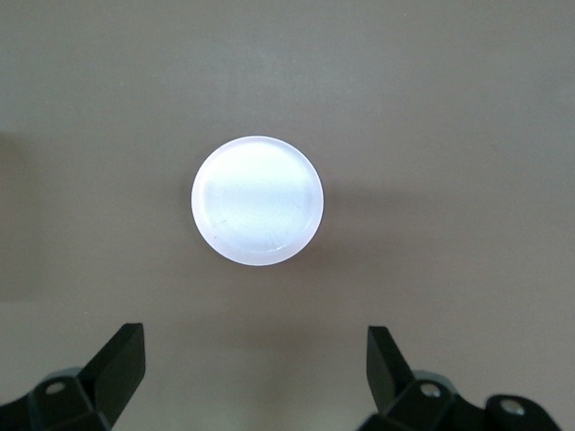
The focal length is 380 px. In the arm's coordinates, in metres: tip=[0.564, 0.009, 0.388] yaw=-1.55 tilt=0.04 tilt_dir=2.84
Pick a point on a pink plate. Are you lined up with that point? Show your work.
Pink plate: pixel (257, 201)
Spot straight below the gripper: (276, 198)
Gap right in the image ~ -0.028 m
Gap up in the image ~ -0.005 m
Image right, in the arm's axes = (cos(yaw), sin(yaw)) = (cos(-1.55), sin(-1.55)) = (0.021, -1.000)
Image up, in the arm's axes = (-sin(yaw), cos(yaw)) = (1.000, 0.021)
Move = gap right * image right + gap up * image up = -0.028 * (0.021, -1.000) + (-0.005) * (1.000, 0.021) = (-0.006, 0.028) m
Goal = tip + move = (0.564, 0.009) + (-0.006, 0.028) = (0.558, 0.037) m
Distance to move = sqrt((-0.006)**2 + 0.028**2) = 0.029 m
Lined up (within 0.02 m)? 0.029 >= 0.02, so no
